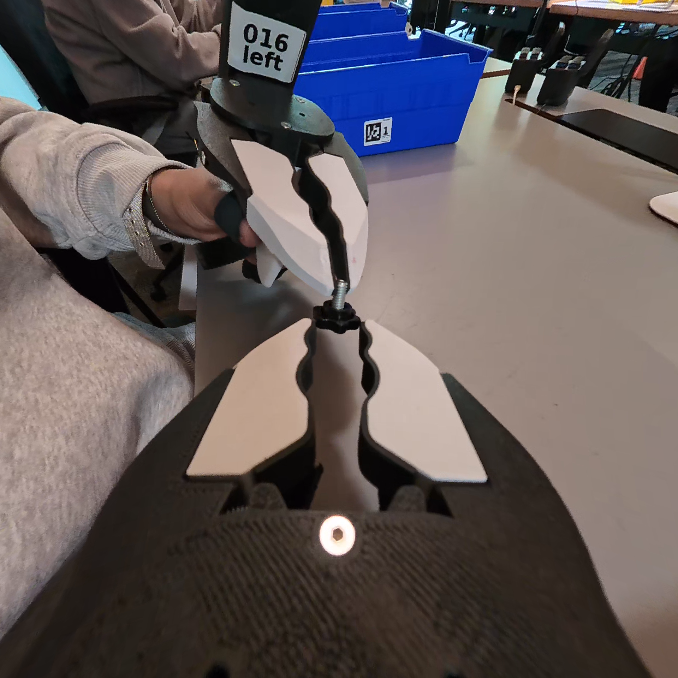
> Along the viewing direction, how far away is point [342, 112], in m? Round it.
Somewhere near 0.37 metres.
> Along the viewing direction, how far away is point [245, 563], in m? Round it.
It's about 0.05 metres away.
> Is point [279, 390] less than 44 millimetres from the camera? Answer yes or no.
no
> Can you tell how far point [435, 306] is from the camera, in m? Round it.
0.24 metres from the camera.
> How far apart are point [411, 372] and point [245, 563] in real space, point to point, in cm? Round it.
Best guess: 7 centimetres.
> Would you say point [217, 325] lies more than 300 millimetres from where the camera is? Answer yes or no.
no
